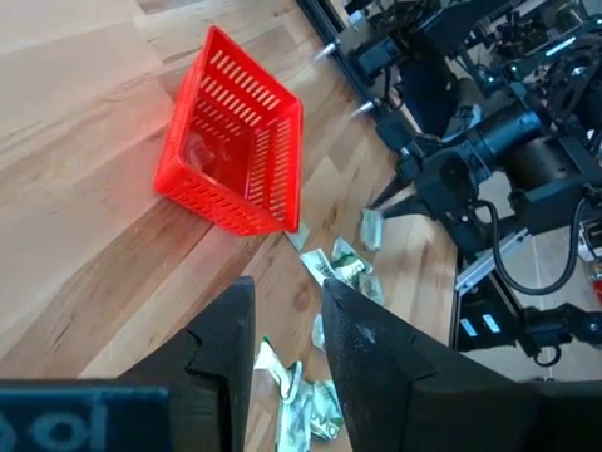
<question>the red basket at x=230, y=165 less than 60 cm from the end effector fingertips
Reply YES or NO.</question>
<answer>YES</answer>
